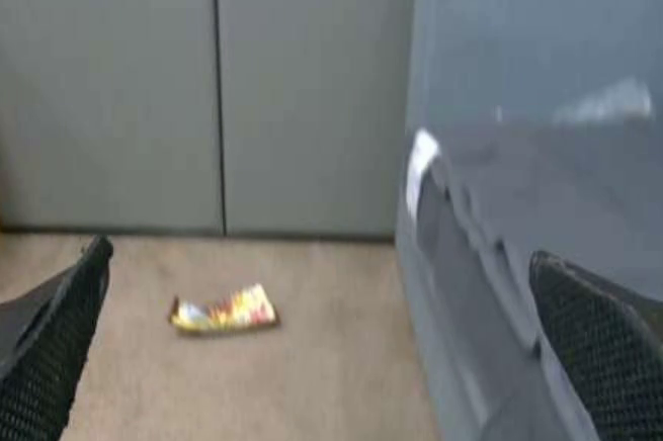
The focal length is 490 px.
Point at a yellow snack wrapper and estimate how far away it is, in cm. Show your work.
Pixel: (248, 309)
Edge pixels: (169, 319), (272, 304)
Size in pixels = √((272 − 169)² + (319 − 304)²) = 104 px
Physical size ≈ 19.0 cm
Distance = focal length × physical size ÷ size in pixels = 490 × 19.0 ÷ 104 = 89.5 cm
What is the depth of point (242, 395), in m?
0.78
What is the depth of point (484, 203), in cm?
51.3
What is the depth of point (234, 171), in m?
1.12
